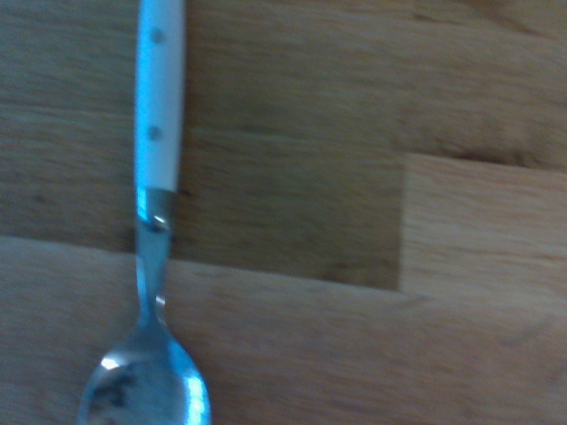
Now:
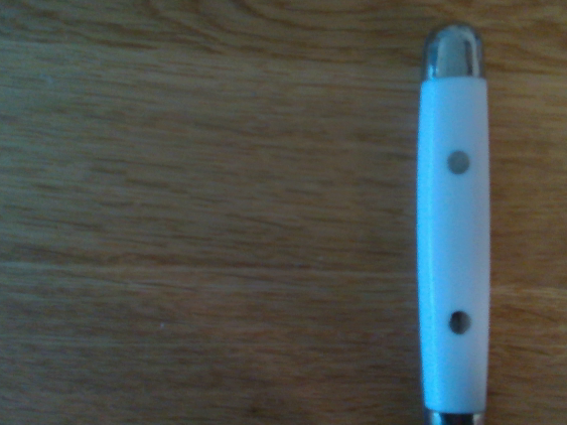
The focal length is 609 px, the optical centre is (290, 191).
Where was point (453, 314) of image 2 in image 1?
[153, 132]
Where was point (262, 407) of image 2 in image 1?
[44, 194]
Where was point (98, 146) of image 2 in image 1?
out of view
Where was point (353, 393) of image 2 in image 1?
[102, 187]
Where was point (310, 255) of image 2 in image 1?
[80, 101]
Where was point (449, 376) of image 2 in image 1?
[148, 168]
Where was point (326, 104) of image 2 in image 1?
[96, 6]
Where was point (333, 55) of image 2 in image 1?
out of view
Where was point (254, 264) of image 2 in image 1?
[44, 105]
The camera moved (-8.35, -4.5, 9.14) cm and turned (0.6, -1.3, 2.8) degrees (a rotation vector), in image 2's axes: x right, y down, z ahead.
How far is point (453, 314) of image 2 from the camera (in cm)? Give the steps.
Match in image 1: (153, 132)
Lens distortion: small
Without the rotation = (153, 132) rotated by (-0.6, 1.3, -2.8) degrees = (165, 145)
Parallax in x = 165 - 453 = -288 px
Pixels from centre = 165 - 290 = -125 px
Depth = (focal length · move right - pixels from centre · move ahead) / parallax = (609 · (-8.35) - (-125) · 9.14) / (-288) = (-5085.15 - (-1142.5)) / (-288) = -3942.65 / (-288) = 13.7 cm
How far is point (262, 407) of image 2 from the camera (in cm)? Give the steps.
Match in image 1: (44, 194)
Lens distortion: small
Without the rotation = (44, 194) rotated by (-0.6, 1.3, -2.8) degrees = (60, 212)
Parallax in x = 60 - 262 = -202 px
Pixels from centre = 60 - 290 = -230 px
Depth = (focal length · move right - pixels from centre · move ahead) / parallax = (609 · (-8.35) - (-230) · 9.14) / (-202) = (-5085.15 - (-2102.2)) / (-202) = -2982.95 / (-202) = 14.8 cm
